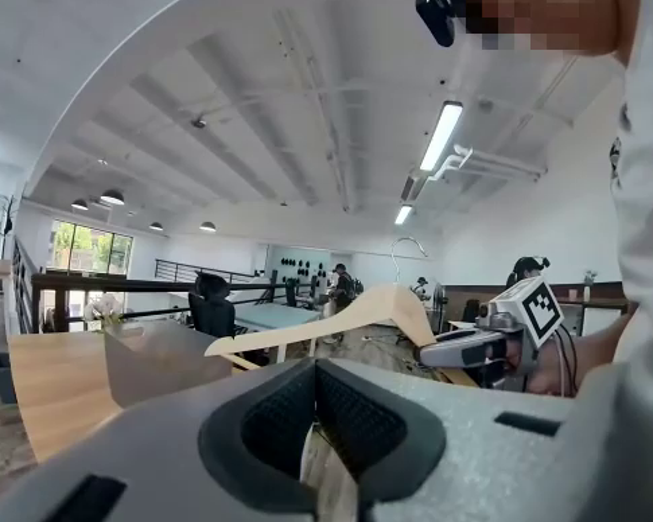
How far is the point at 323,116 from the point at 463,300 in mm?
4497

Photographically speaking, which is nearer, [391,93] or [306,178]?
[391,93]

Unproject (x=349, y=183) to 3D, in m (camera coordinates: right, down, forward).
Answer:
(0.544, -1.791, 4.539)

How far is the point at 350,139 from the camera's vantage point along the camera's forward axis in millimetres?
3153

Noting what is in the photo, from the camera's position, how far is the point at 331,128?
2.745 meters

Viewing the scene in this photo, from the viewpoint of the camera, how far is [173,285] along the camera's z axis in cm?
134.4

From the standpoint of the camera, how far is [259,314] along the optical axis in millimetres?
1958

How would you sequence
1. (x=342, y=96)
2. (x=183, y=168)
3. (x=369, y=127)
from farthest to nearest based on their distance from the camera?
(x=183, y=168) → (x=369, y=127) → (x=342, y=96)

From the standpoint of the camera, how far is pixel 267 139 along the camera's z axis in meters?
3.343

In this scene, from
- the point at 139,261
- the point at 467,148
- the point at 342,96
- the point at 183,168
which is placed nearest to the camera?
the point at 467,148

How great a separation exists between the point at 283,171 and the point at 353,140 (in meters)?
1.843

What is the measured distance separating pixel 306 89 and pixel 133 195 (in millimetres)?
6578

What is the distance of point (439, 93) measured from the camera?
6.024 feet

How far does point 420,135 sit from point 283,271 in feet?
15.198

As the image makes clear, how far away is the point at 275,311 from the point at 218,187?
16.000 feet

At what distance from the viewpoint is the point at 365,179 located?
4457mm

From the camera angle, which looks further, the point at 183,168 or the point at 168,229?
the point at 168,229

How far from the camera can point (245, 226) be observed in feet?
18.985

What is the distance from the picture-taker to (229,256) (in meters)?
5.650

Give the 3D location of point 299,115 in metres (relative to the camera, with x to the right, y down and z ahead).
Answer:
(-0.385, -2.297, 2.765)

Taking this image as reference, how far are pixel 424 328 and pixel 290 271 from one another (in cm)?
564.1

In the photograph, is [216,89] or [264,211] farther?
[264,211]

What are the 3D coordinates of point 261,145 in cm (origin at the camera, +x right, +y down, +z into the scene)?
(-129.4, -238.0, 371.4)
